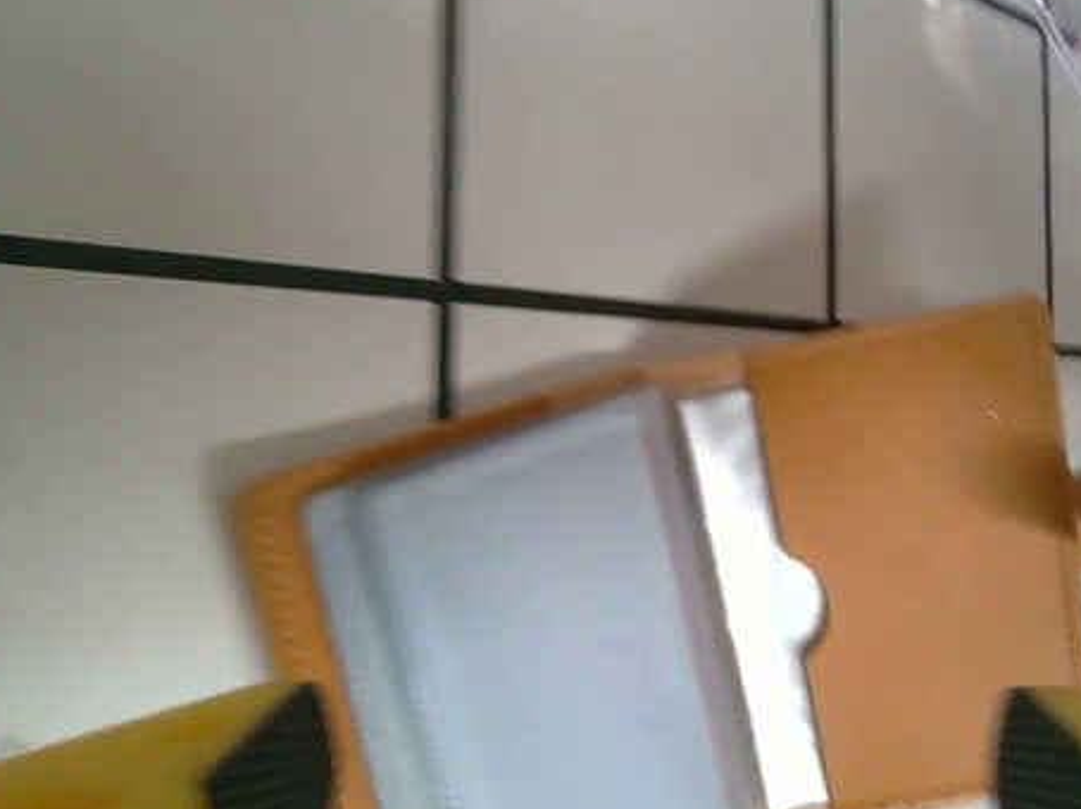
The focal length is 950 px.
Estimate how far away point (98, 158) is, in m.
0.13
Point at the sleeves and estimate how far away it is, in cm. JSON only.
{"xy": [525, 669], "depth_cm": 15.9}
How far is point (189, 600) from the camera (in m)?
0.14
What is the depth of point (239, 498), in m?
0.14
